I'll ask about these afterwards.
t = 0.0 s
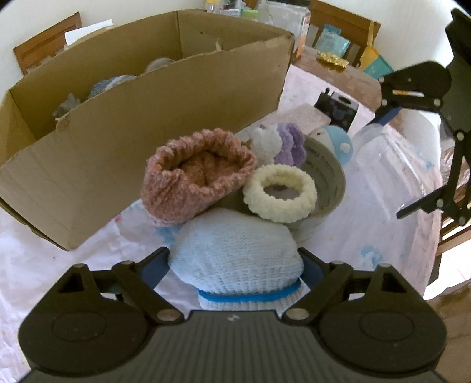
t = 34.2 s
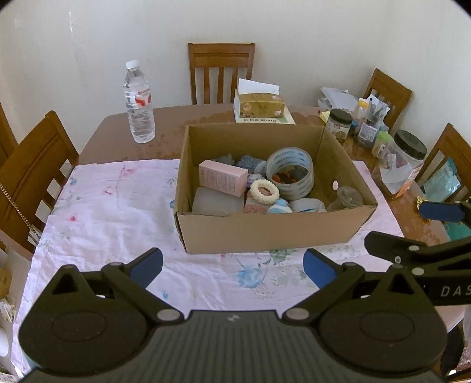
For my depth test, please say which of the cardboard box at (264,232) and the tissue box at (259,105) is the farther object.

Of the cardboard box at (264,232) and the tissue box at (259,105), the one sitting further away is the tissue box.

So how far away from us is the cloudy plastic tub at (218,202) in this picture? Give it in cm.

From the lens, the cloudy plastic tub at (218,202) is about 35.7 cm away.

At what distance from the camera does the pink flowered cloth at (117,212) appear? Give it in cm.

In this image, the depth of the pink flowered cloth at (117,212) is roughly 37.5 cm.

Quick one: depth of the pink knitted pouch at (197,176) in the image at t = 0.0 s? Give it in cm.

The pink knitted pouch at (197,176) in the image at t = 0.0 s is at a depth of 11.7 cm.

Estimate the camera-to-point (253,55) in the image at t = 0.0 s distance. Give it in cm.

Measured from the camera, point (253,55) in the image at t = 0.0 s is 15.7 cm away.

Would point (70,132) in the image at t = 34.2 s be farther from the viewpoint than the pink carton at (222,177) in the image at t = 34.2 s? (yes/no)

yes

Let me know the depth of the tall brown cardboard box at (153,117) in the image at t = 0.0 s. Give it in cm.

The tall brown cardboard box at (153,117) in the image at t = 0.0 s is at a depth of 13.6 cm.

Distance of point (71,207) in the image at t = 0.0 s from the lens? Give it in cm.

The depth of point (71,207) in the image at t = 0.0 s is 13.0 cm.

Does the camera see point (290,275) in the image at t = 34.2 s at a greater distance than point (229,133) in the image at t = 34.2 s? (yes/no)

no

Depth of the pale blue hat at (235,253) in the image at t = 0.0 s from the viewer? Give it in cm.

Seen from the camera, the pale blue hat at (235,253) in the image at t = 0.0 s lies at a depth of 11.0 cm.

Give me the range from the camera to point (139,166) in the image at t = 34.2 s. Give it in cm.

The z-distance from the camera to point (139,166) in the image at t = 34.2 s is 46.3 cm.

